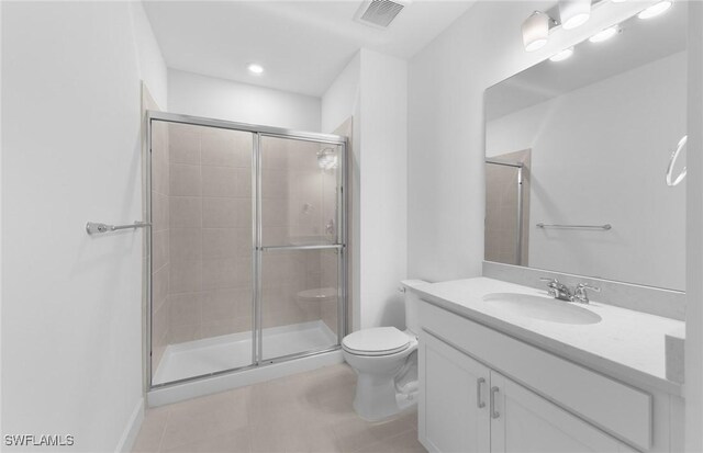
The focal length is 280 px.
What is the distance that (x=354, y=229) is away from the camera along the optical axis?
239 centimetres

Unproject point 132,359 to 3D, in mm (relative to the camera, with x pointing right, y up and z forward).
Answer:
(-1231, -747, 1593)

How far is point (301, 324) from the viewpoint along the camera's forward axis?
260cm

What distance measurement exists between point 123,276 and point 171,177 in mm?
1166

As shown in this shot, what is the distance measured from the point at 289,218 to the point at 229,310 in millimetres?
1030

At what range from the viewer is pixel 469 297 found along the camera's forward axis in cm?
128

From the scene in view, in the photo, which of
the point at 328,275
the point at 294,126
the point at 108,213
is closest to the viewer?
the point at 108,213

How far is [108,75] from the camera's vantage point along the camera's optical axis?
126cm

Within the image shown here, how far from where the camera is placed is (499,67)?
5.37ft

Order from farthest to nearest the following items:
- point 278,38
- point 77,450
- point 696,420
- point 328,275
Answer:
point 328,275 → point 278,38 → point 77,450 → point 696,420

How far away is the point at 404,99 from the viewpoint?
2.42 meters

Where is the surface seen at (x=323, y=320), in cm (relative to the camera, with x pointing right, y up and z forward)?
(-26, -87, 261)

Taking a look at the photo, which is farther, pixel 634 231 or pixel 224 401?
pixel 224 401

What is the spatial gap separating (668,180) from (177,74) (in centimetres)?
338

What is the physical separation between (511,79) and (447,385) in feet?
5.28

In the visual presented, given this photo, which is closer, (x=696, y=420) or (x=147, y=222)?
(x=696, y=420)

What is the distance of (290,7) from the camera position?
71.3 inches

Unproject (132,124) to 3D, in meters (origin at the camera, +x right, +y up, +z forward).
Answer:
(-1.27, 0.59, 1.64)

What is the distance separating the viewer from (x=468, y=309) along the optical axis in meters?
1.13

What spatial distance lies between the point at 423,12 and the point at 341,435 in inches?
104

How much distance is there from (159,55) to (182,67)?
29cm

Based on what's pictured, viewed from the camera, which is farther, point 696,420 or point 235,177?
point 235,177

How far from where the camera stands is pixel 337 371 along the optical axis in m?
2.29
